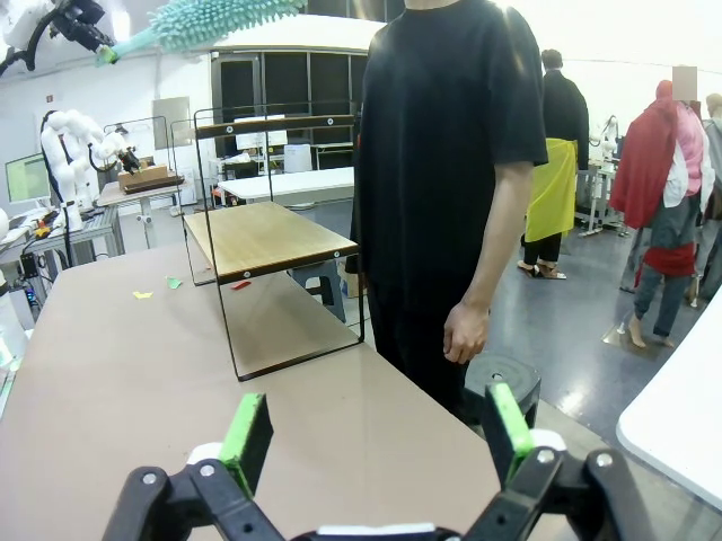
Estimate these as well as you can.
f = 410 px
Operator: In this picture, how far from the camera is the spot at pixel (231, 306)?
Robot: around 30.3 inches
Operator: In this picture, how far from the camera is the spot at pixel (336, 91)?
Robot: around 272.2 inches
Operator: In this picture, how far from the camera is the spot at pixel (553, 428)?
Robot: around 56.9 inches
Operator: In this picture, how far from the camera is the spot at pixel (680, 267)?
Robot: around 66.1 inches
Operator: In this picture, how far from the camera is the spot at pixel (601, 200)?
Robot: around 159.5 inches
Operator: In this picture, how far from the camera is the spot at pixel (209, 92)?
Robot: around 225.0 inches
